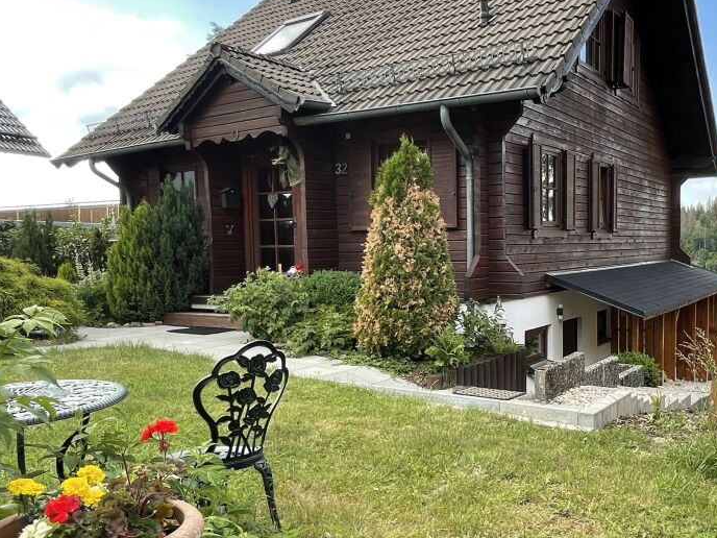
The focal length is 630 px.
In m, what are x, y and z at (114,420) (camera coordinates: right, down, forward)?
(-0.80, 0.51, 2.23)

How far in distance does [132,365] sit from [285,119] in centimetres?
430

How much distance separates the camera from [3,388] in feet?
5.65

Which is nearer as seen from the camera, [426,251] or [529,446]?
[529,446]

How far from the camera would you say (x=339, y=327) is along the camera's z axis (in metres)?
8.28

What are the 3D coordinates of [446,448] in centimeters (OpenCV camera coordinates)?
(64, 129, 439)

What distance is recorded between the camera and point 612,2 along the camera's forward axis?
1093 centimetres

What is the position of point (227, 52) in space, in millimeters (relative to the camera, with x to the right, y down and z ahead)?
(-1863, -3188, 9989)

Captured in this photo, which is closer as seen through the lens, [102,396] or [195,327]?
[102,396]

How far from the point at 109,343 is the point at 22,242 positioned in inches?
189

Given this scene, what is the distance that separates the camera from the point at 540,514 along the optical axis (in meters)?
3.27

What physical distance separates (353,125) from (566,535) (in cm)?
800

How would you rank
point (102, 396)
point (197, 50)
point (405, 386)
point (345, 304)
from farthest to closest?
point (197, 50)
point (345, 304)
point (405, 386)
point (102, 396)

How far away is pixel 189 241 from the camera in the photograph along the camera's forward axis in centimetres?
1138

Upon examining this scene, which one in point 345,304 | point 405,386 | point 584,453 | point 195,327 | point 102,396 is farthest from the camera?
point 195,327

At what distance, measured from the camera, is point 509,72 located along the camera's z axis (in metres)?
8.11

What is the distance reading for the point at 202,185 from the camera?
38.3 ft

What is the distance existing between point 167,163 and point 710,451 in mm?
11266

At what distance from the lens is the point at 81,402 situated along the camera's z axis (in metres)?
3.03

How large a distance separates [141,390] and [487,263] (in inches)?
188

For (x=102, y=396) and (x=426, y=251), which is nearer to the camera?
(x=102, y=396)

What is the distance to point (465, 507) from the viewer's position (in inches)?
132

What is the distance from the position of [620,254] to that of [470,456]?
9.30 meters
